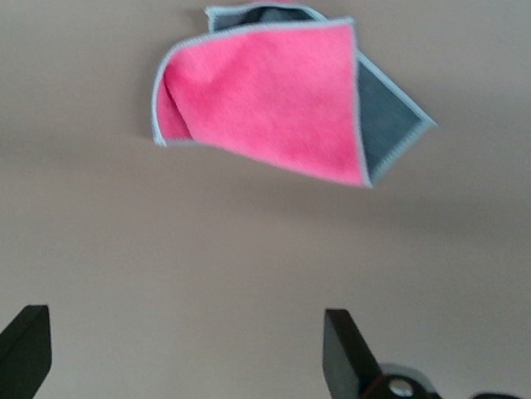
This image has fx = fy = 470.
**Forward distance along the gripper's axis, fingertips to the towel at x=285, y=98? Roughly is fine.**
roughly 0.24 m

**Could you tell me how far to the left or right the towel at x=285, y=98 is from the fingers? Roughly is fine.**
0.07 m right

